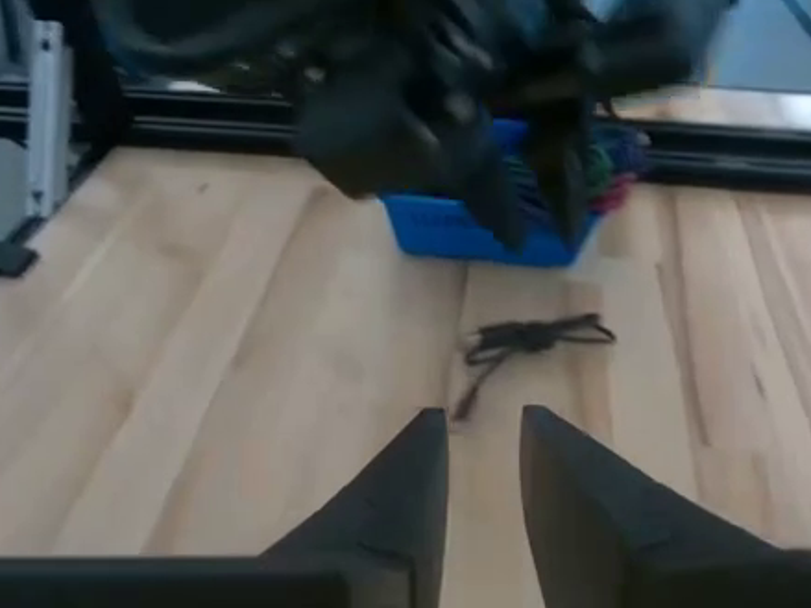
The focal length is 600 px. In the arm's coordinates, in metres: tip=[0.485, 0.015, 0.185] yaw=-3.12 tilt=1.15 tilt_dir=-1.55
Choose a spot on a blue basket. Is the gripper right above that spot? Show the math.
Blue basket: at (436, 230)
Where the gripper would land: below the picture
Error right in the picture ≈ -0.006 m
Error up in the picture ≈ 0.276 m
Picture right, in the arm's axes = (cos(yaw), sin(yaw)) = (cos(-3.12), sin(-3.12)) = (-1.000, -0.022)
Picture up, in the arm's axes = (-sin(yaw), cos(yaw)) = (0.022, -1.000)
Move = error right * picture right + error up * picture up = -0.006 * (-1.000, -0.022) + 0.276 * (0.022, -1.000) = (0.012, -0.276) m
Goal = tip + move = (0.485, 0.015) + (0.012, -0.276) = (0.497, -0.261) m
Distance to move = sqrt(0.012^2 + (-0.276)^2) = 0.276 m
Lined up (within 0.02 m)? 0.276 >= 0.02, so no
